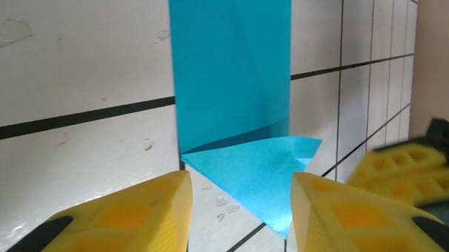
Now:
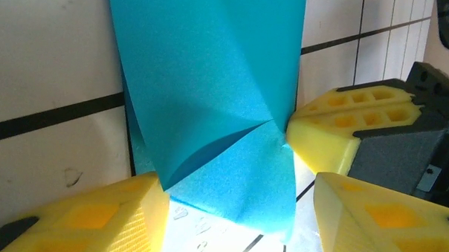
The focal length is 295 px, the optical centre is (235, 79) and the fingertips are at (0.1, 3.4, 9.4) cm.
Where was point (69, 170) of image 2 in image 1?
[146, 140]
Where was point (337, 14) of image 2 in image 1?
[319, 51]
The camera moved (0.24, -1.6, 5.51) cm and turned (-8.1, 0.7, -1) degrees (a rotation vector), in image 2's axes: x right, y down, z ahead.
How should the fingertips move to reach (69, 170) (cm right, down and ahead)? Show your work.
In image 1: (146, 140)
Lens distortion: small
Corrected for the turn = (146, 140) rotated by (8.1, -0.7, 1) degrees = (143, 96)
Shift in x = 143 - 69 = 74 px
Pixels from centre = 143 - 235 = -92 px
Depth = (focal length * move right - pixels from centre * move ahead) / shift = (295 * 0.24 - (-92) * 5.51) / 74 = (70.8 - (-506.92)) / 74 = 577.72 / 74 = 7.8 cm
Right of the camera = (x - centre x) * depth / focal length = (69 - 235) * 7.8 / 295 = -4.4 cm
Down from the camera = (y - centre y) * depth / focal length = (170 - 79) * 7.8 / 295 = 2.4 cm
Offset = (right, down, depth) - fingertips = (-4.4, 2.4, 7.8) - (0.1, 3.4, 9.4) = (-4.5, -1.0, -1.6) cm
Between the fingers? maybe
